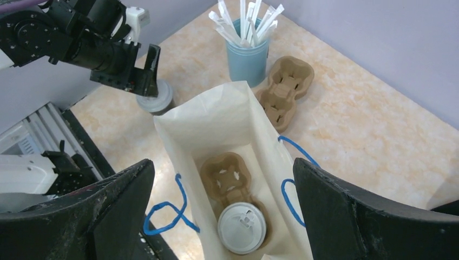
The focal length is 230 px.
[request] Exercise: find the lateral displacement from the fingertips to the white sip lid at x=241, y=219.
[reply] Right: 26 mm
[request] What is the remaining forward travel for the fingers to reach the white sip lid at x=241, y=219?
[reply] ~73 mm
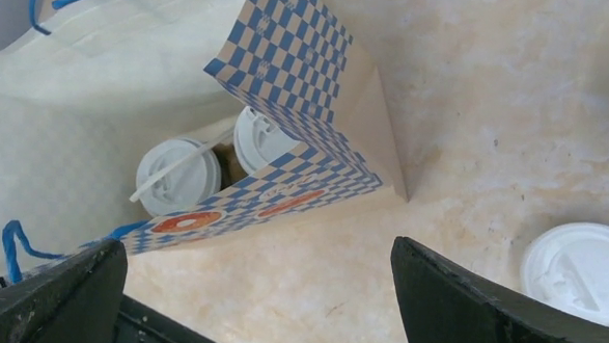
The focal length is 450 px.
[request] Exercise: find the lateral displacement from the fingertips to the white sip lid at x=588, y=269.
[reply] Right: 260 mm
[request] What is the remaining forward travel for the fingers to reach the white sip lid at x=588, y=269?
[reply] ~97 mm
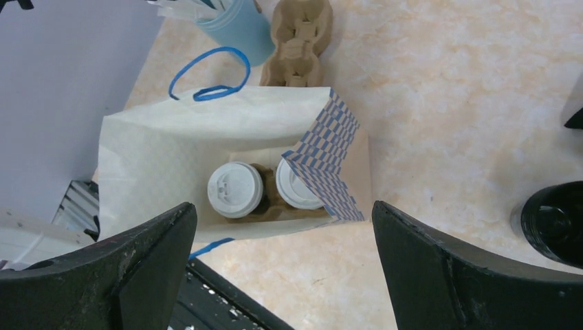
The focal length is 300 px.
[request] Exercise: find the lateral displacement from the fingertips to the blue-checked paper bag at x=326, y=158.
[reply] Right: 47 mm
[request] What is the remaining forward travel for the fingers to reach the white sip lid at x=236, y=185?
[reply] ~199 mm
